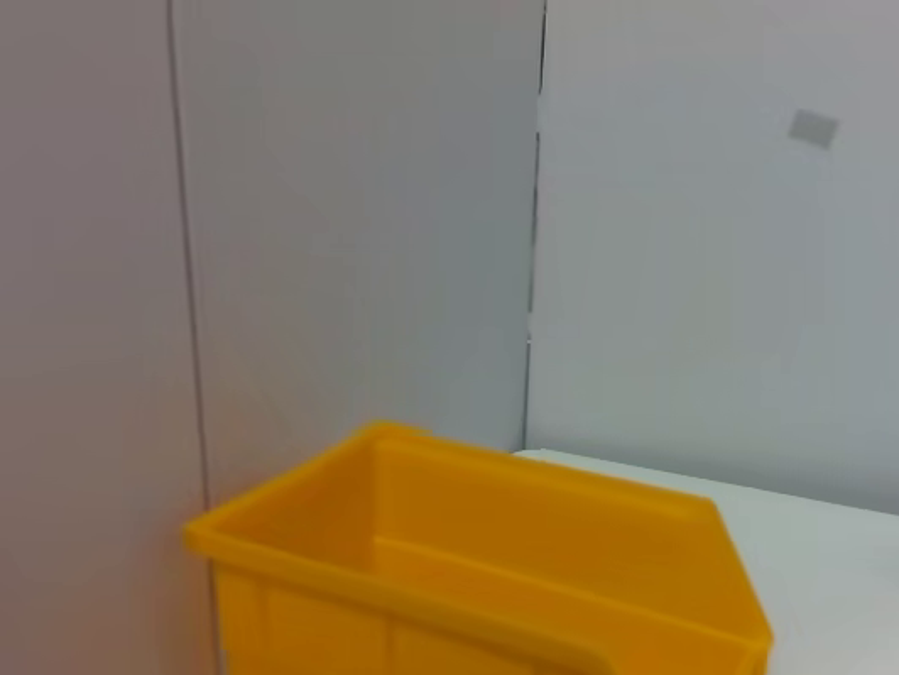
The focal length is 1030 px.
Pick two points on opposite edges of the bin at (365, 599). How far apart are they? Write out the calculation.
True size ≈ 23.6 cm
Edges: (220, 617), (762, 617)
Apparent size = 762 − 220 = 542 px
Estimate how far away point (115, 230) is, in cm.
38.1
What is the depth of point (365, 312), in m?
0.560
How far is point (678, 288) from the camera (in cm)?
76.9
